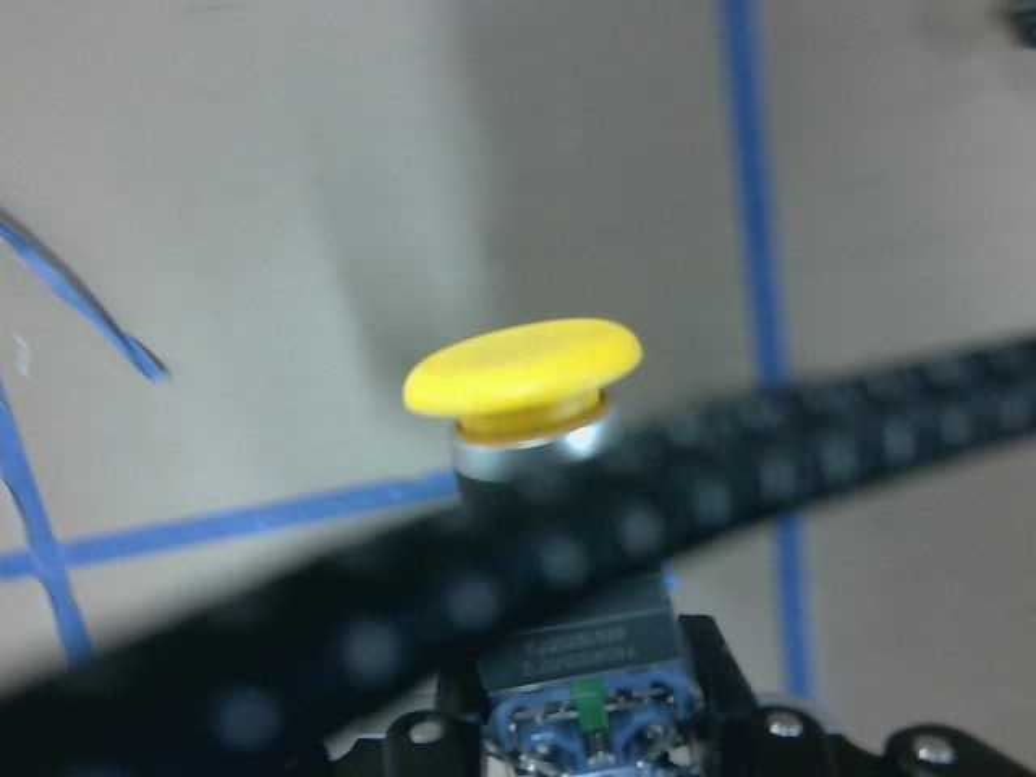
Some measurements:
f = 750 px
What's the span of the yellow button along its longest direction? Reply in plain English. From one end to the other, the yellow button is roughly 5 centimetres.
